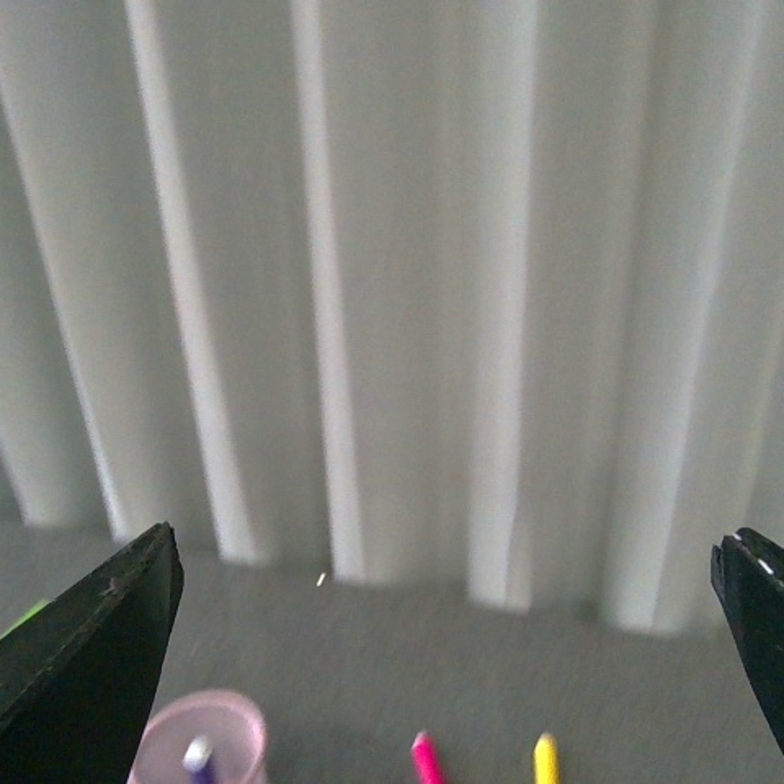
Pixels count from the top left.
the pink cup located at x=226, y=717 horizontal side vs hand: left
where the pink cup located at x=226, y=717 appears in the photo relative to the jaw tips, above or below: below
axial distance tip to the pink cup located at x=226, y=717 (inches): 8
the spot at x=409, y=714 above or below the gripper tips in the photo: below
